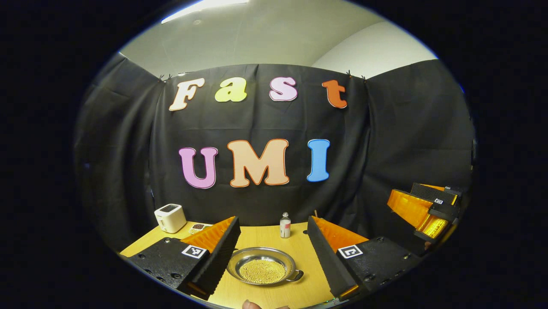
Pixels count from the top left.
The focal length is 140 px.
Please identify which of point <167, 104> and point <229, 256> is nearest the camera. Point <229, 256>
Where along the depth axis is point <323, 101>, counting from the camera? 80.6 centimetres
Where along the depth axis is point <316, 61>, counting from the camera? 170.5 centimetres
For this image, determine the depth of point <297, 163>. 80.8 centimetres
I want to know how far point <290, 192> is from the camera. 81.2 centimetres
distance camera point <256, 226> 80.2 centimetres
